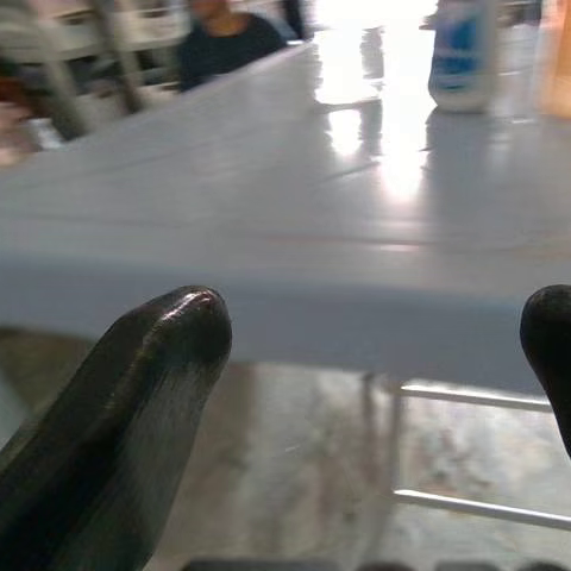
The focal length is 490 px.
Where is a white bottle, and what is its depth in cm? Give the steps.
Pixel: (466, 55)
Opposite edges: (433, 52), (496, 58)
Size in the image = √((496 - 433)² + (58 - 52)²) = 63 px
Real size ≈ 4.3 cm
Depth = focal length · real size / size in the image = 490 · 4.3 / 63 = 33.4 cm
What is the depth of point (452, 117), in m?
0.329
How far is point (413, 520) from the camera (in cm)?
84.0
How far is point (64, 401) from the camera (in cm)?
6.1
